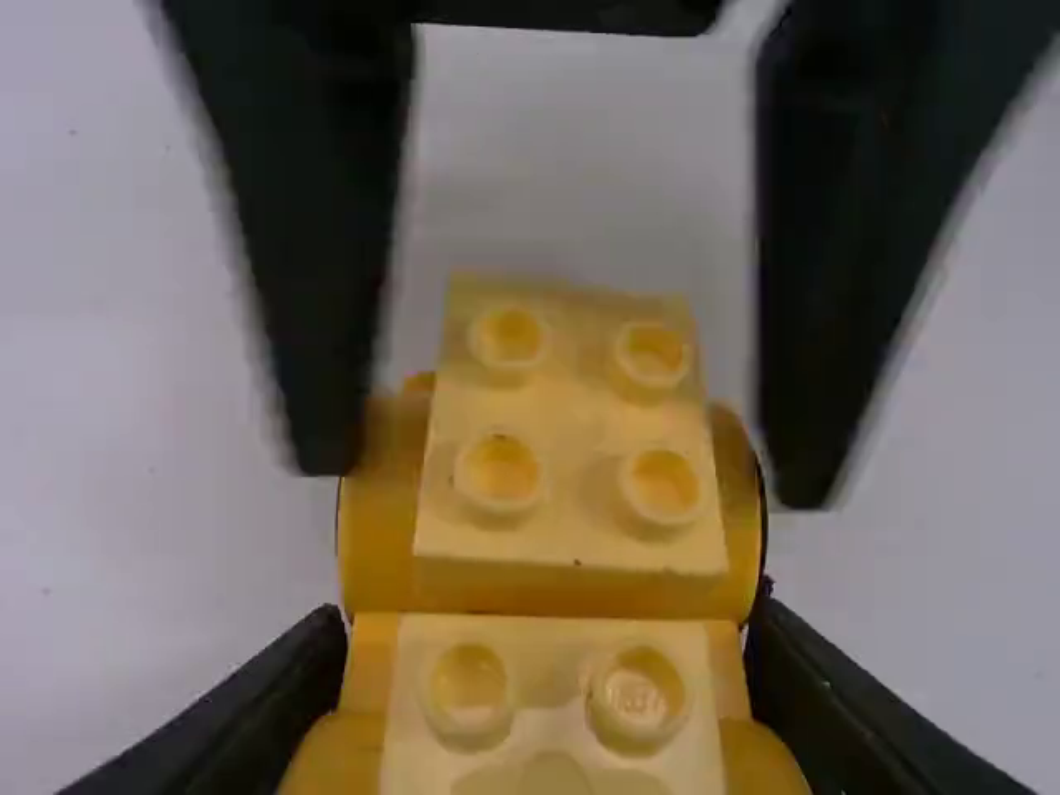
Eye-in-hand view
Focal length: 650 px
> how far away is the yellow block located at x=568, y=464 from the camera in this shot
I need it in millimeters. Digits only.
69
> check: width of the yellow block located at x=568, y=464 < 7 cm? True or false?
True
